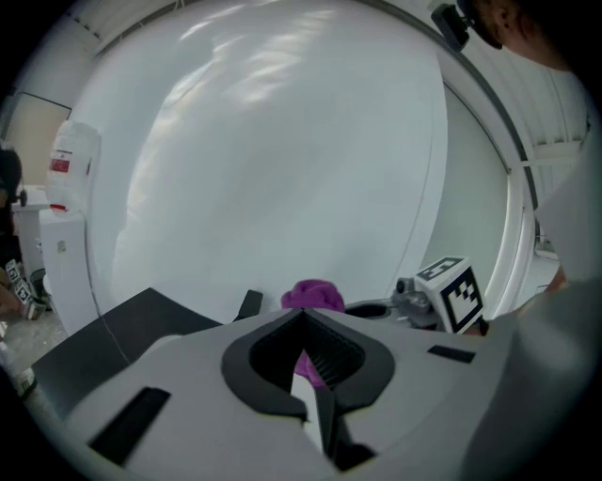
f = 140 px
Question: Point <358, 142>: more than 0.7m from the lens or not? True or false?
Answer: false

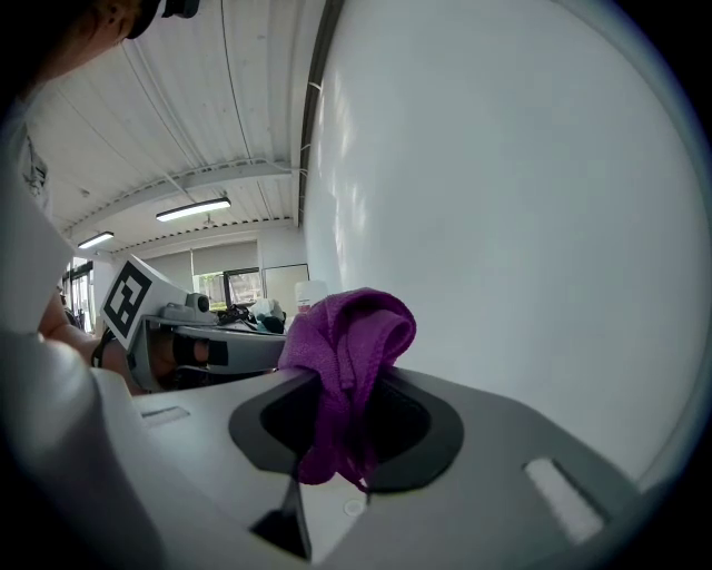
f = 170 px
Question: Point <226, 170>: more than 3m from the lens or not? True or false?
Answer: false

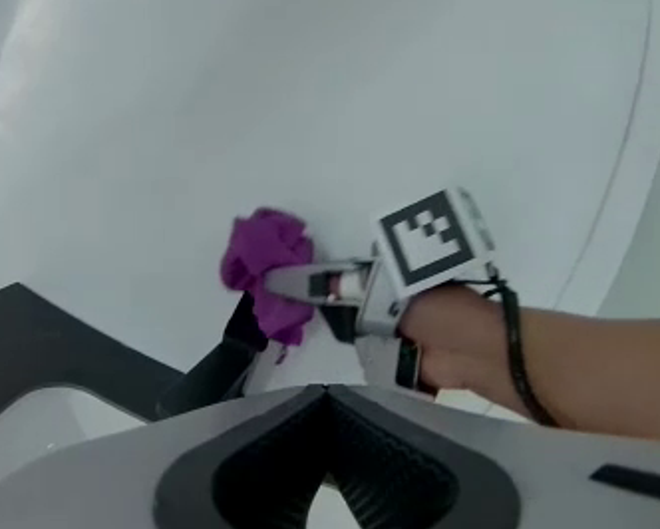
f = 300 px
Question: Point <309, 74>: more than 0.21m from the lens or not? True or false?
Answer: true

